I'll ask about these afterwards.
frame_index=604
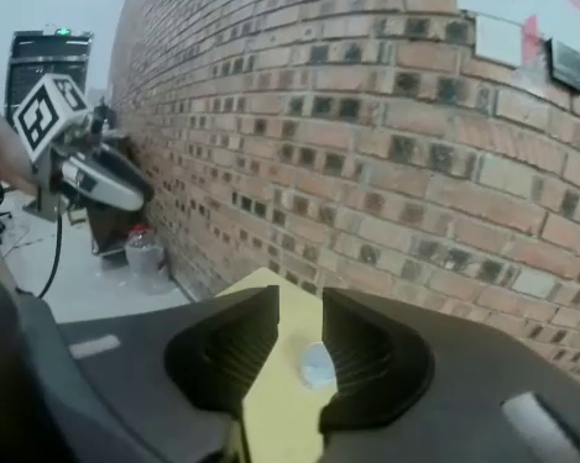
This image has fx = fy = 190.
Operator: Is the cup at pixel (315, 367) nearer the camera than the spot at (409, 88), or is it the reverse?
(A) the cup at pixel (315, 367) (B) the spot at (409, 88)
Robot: (B)
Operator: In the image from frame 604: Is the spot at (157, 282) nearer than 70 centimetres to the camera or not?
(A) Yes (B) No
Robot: (B)
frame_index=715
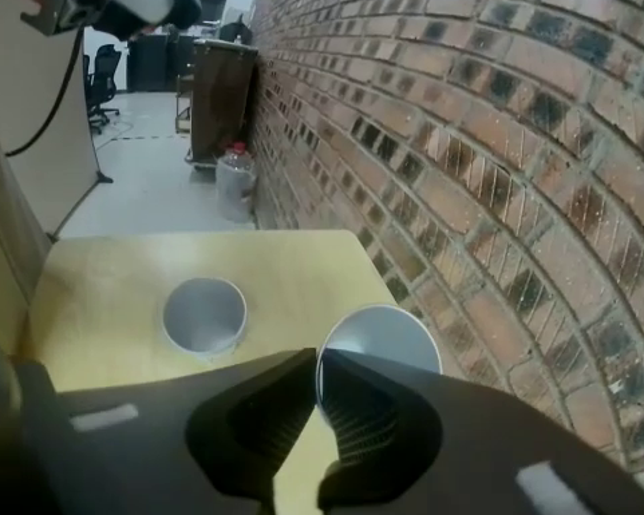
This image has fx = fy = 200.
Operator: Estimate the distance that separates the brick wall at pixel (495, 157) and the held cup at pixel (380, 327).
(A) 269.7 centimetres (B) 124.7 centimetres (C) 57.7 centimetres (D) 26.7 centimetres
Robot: (D)
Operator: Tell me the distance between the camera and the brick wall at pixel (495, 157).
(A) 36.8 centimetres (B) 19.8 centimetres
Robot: (B)
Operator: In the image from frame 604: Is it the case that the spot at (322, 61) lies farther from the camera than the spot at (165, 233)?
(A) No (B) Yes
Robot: (A)
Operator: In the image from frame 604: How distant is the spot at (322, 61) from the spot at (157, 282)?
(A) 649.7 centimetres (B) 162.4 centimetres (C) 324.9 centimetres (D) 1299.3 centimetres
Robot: (B)
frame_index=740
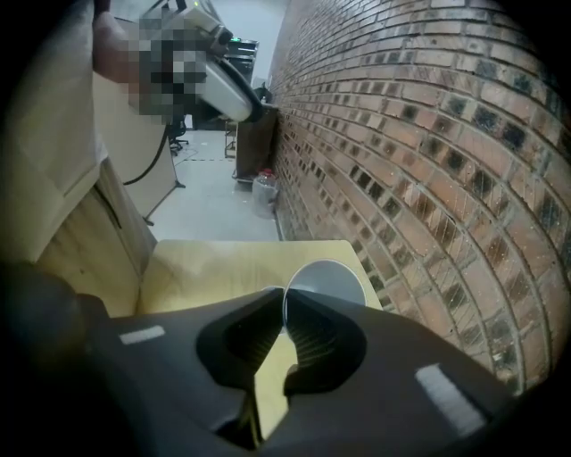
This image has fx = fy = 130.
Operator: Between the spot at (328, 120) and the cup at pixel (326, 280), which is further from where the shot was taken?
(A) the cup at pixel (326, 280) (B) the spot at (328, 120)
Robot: (B)
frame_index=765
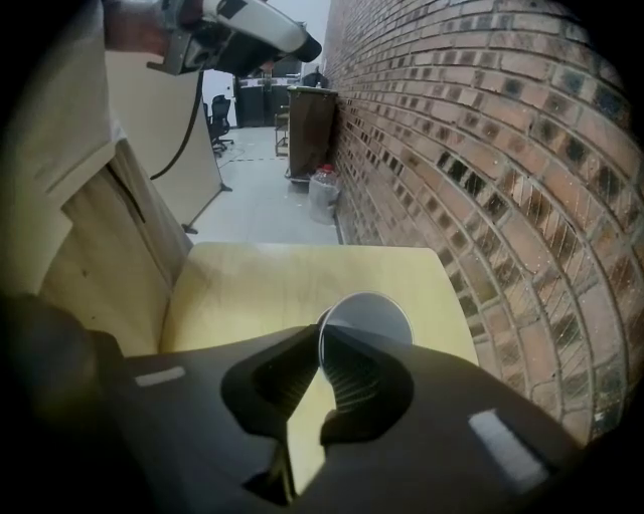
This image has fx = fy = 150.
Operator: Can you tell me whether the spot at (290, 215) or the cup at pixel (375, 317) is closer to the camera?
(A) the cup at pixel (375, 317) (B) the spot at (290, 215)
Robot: (A)
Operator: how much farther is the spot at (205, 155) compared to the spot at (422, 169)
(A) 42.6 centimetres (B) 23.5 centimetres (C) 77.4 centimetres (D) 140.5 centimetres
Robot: (C)
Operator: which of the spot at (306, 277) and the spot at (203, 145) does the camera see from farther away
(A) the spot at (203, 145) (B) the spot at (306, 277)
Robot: (A)
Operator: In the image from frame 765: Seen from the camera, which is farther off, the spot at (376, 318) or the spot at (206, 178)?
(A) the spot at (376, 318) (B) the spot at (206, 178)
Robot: (B)
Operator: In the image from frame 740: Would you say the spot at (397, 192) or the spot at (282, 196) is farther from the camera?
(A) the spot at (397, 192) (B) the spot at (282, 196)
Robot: (B)
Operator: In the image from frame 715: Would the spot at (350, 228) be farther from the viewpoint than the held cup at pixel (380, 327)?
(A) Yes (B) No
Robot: (A)
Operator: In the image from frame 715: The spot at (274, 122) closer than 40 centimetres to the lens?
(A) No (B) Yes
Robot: (A)
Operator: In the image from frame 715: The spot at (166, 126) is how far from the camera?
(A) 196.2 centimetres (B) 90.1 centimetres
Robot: (A)
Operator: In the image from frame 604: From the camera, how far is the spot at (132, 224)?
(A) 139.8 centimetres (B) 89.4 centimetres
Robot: (A)
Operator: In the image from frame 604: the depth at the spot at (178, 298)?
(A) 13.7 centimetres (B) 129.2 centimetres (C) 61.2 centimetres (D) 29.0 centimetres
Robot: (B)
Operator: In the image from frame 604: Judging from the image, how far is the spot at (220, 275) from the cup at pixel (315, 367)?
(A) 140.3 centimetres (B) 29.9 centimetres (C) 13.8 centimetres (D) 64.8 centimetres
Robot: (D)
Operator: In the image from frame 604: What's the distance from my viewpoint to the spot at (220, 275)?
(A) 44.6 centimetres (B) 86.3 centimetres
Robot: (B)
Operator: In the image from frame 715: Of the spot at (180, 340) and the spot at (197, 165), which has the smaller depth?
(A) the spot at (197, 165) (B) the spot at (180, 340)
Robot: (B)
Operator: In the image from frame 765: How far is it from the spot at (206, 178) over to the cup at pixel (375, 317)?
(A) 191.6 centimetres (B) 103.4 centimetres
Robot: (A)
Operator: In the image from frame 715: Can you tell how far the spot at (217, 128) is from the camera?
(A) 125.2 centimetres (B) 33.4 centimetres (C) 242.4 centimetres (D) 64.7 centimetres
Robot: (A)
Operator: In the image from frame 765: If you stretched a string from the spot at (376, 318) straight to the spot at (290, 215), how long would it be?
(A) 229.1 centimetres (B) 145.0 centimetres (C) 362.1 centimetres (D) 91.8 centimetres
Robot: (B)
